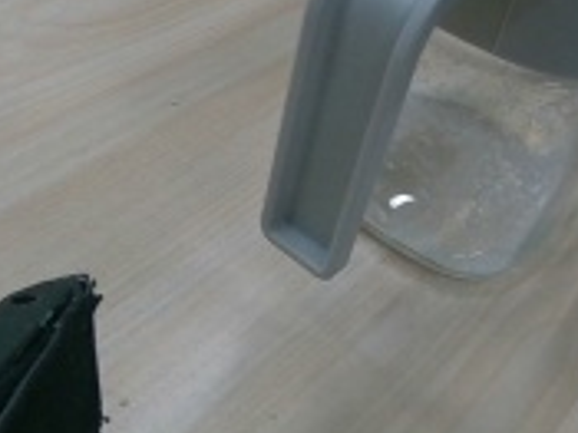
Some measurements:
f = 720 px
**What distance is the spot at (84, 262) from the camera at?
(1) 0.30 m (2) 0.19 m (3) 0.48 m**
2

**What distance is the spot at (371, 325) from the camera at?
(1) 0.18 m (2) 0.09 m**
1

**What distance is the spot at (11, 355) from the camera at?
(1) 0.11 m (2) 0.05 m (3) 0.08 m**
3

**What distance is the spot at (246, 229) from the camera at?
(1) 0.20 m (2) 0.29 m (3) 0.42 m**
1

